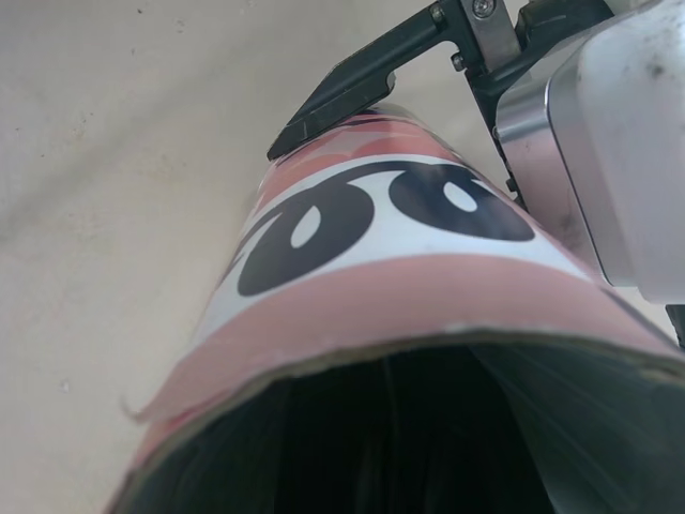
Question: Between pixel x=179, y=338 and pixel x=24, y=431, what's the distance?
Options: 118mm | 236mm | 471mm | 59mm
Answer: 59mm

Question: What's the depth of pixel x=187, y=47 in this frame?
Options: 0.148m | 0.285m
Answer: 0.148m

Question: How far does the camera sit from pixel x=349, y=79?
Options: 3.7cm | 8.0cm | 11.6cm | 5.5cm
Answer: 11.6cm

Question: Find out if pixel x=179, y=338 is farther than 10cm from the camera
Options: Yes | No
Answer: Yes

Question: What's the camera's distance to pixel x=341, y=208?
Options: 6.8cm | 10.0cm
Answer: 6.8cm

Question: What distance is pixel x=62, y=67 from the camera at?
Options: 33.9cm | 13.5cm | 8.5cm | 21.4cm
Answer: 13.5cm

